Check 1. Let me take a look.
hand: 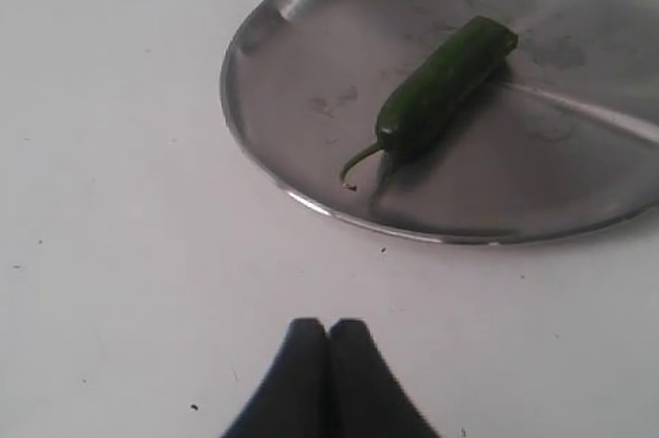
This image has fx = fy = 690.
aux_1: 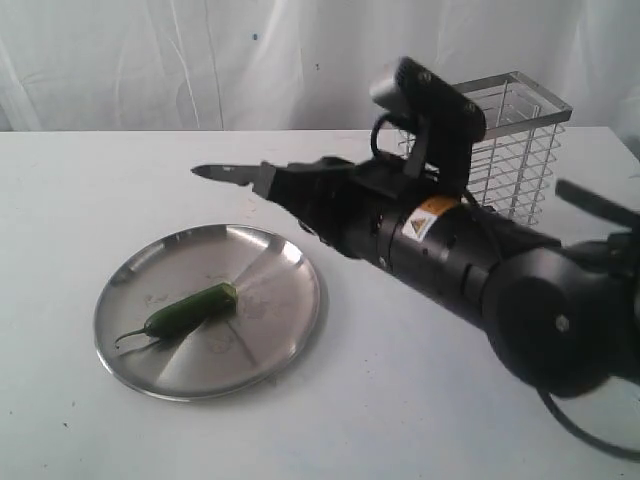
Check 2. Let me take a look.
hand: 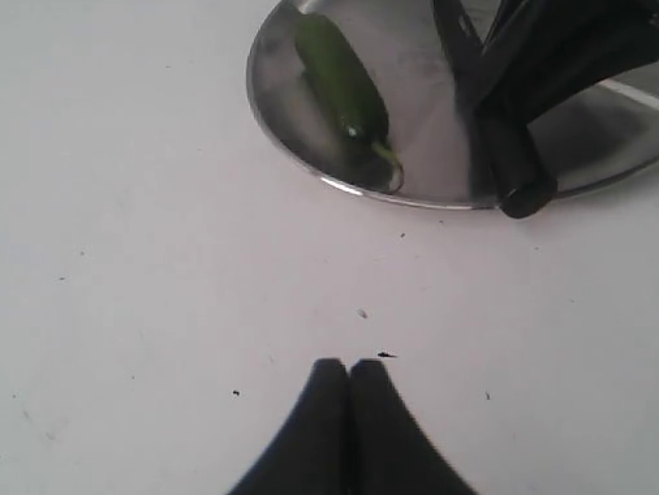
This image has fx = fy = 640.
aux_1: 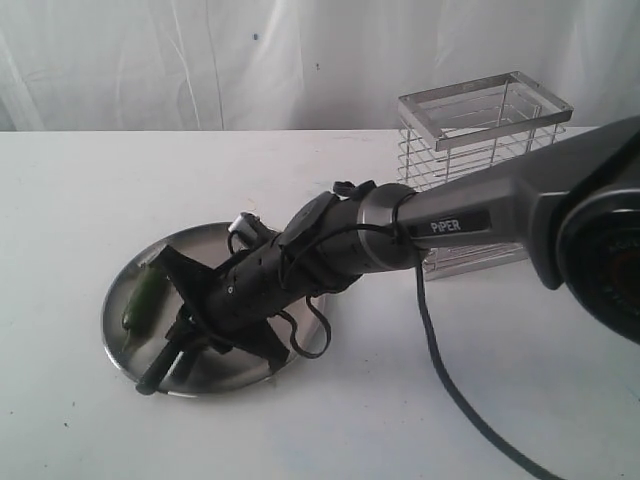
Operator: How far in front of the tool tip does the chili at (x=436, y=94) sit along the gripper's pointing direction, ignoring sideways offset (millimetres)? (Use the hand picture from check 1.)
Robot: ~228 mm
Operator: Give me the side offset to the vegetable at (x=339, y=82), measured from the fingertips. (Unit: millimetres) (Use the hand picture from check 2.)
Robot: left 3 mm
